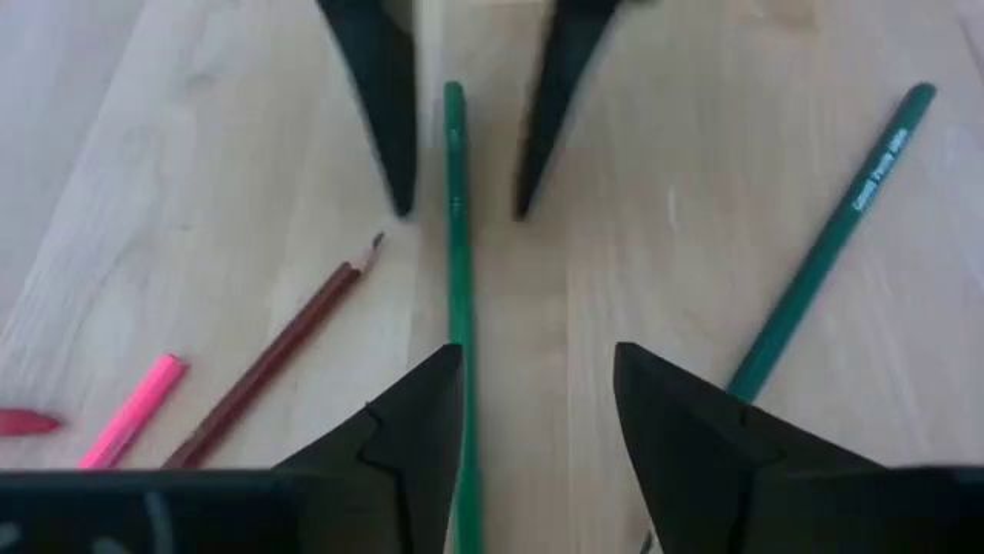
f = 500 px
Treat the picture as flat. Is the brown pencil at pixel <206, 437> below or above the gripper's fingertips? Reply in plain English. In the picture, the brown pencil at pixel <206, 437> is below the gripper's fingertips.
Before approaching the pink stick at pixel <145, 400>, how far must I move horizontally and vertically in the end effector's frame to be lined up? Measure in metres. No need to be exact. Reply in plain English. The sideways and vertical offset from the gripper's axis to the pink stick at pixel <145, 400> is 0.11 m left and 0.03 m down.
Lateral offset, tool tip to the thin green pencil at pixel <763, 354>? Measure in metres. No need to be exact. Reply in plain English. The left-right offset of the thin green pencil at pixel <763, 354> with respect to the end effector is 0.06 m right.
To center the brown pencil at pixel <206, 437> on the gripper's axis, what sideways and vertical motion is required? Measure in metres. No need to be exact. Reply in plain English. The alignment correction needed for the brown pencil at pixel <206, 437> in the gripper frame is 0.09 m left and 0.04 m down.
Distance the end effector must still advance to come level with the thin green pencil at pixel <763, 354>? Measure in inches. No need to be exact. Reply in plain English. To be level with the thin green pencil at pixel <763, 354>, the gripper must still advance 1 in.
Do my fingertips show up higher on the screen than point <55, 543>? Yes.
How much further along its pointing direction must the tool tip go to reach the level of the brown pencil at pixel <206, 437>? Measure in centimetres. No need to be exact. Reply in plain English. Only counting the approach direction, the brown pencil at pixel <206, 437> is forward of the fingertip plane by 2 cm.
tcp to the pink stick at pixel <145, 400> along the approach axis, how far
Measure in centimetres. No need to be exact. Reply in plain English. The along-axis distance from the fingertips to the pink stick at pixel <145, 400> works out to 3 cm.
